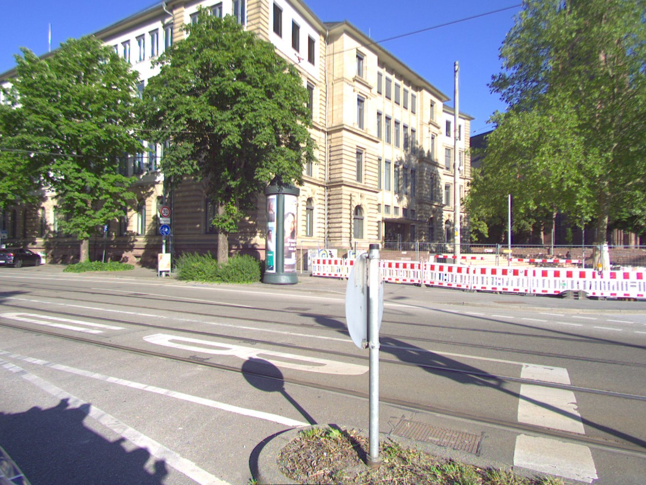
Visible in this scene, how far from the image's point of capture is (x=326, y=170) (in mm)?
33725

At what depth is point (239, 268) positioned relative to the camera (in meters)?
18.4

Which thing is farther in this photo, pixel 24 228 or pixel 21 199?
pixel 24 228

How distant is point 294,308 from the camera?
416 inches

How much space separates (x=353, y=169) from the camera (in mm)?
33890

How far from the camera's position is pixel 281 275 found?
59.0 feet

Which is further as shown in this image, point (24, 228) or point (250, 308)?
point (24, 228)

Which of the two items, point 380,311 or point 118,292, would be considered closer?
point 380,311

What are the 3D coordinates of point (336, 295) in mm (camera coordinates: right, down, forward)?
(499, 1946, 15324)

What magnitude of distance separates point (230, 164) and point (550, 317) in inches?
612

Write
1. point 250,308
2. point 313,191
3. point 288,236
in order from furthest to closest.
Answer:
point 313,191 → point 288,236 → point 250,308

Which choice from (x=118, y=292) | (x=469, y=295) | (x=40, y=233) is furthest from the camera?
(x=40, y=233)

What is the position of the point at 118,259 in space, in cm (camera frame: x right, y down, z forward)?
(-1691, 137, 3245)

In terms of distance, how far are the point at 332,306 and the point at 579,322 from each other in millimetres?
5807

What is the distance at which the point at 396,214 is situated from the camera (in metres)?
41.7

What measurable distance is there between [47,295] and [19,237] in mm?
34746

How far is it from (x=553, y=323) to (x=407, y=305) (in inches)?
158

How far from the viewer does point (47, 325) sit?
7.60 metres

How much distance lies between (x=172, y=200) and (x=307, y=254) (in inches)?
414

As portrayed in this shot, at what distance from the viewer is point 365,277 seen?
20.6 metres

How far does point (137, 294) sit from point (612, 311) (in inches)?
569

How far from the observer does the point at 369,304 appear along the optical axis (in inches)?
486

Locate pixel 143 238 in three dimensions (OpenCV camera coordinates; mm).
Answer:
(-14010, -286, 30817)
